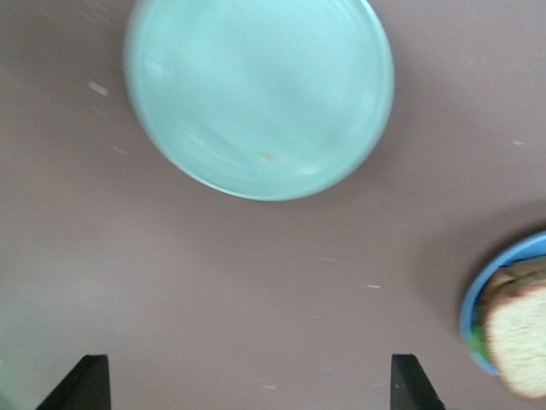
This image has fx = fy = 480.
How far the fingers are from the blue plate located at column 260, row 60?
My estimate: 26.4 centimeters.
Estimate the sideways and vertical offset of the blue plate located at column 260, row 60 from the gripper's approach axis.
Go 0.7 centimeters left and 14.0 centimeters up.
